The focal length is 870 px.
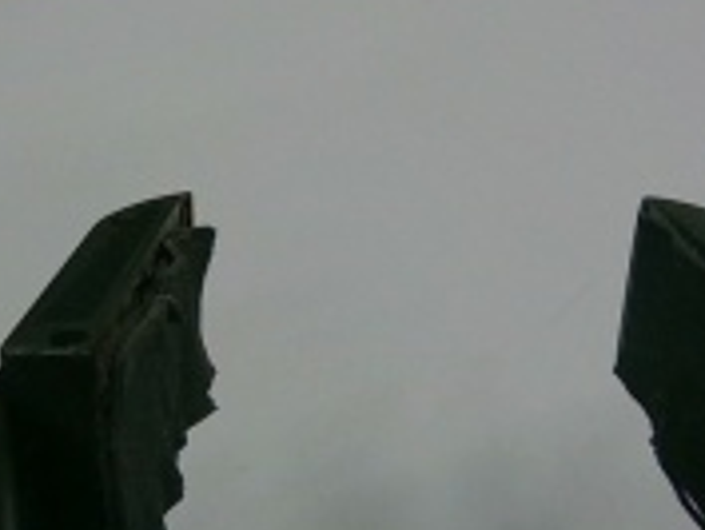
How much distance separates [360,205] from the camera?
0.836 ft

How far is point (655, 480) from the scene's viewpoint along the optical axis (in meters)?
0.187

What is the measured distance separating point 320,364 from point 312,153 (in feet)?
0.272

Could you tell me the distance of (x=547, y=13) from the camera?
314mm

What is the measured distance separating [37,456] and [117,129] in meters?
0.233

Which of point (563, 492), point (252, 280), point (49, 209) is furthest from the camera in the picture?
point (49, 209)

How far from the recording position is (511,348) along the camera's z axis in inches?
8.42

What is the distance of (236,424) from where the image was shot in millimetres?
207

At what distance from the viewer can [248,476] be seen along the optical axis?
0.197 metres

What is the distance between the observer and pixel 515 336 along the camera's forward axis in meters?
0.216

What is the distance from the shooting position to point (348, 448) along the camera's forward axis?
200 millimetres

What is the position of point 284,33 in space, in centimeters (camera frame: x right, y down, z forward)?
(-2.6, -8.7, 32.3)

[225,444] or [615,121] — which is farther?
[615,121]

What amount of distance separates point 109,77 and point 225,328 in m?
0.135

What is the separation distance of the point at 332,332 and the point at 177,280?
0.131 metres

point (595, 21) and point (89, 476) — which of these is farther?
point (595, 21)

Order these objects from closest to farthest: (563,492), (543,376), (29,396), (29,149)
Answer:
(29,396) < (563,492) < (543,376) < (29,149)

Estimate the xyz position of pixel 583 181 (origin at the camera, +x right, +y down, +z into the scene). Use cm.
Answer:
(6.7, -2.4, 25.2)

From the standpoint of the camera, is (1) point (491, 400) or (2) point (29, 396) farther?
(1) point (491, 400)

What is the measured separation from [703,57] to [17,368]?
0.886 feet

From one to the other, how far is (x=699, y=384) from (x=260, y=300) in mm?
155

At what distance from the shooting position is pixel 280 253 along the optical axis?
0.244 metres

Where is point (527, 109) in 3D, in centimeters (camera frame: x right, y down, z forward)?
(5.6, -5.0, 27.7)
